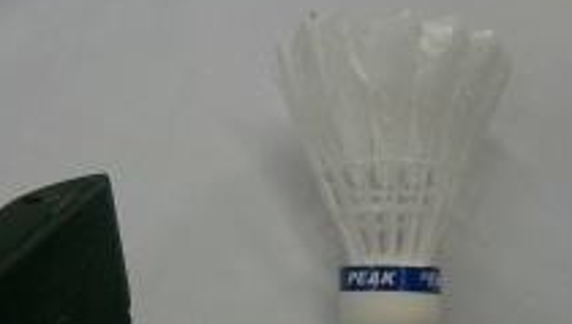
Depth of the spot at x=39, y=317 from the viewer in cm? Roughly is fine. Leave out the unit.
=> 7
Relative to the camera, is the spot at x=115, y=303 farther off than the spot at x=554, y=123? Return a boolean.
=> false
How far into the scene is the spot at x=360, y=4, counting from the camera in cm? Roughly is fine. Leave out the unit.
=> 22
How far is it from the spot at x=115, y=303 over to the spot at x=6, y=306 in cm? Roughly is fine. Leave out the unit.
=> 2
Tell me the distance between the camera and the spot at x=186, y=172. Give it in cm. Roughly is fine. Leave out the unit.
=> 20
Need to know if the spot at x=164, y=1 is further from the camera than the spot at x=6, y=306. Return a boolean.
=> true
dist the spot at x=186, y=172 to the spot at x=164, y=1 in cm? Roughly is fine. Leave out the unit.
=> 8
